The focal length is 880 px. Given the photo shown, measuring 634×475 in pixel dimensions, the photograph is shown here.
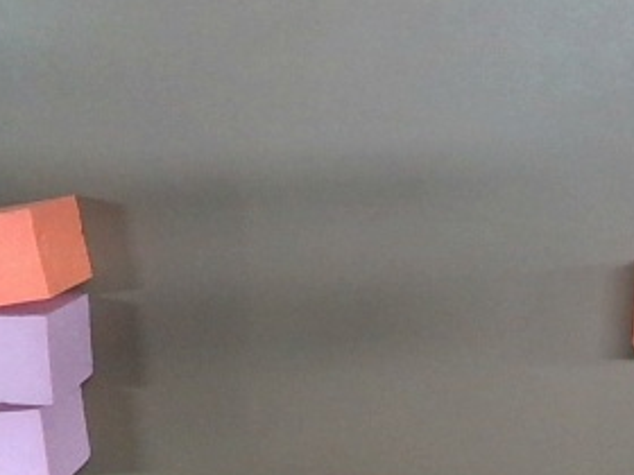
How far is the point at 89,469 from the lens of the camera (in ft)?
2.240

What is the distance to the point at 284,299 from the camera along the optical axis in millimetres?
629

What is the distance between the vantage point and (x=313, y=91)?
59.8 cm

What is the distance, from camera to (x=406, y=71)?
58.3 cm

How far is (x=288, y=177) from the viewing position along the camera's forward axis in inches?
24.12

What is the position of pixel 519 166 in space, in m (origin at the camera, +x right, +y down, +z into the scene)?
(0.137, -0.048, 0.579)

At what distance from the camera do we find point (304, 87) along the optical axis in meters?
0.599

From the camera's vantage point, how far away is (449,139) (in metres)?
0.585

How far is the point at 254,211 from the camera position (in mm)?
622

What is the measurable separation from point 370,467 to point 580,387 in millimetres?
161

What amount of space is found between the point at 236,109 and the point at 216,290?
12.8 cm

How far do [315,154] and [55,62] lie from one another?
18.9 cm

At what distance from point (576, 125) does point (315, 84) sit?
0.178m

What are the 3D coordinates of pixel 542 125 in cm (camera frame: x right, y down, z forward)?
(15.1, -7.5, 57.0)

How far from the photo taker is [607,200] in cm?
57.0

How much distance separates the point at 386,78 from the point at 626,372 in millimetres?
263

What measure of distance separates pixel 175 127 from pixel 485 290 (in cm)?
24.0

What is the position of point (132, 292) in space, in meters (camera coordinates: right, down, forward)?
(-0.126, 0.038, 0.651)
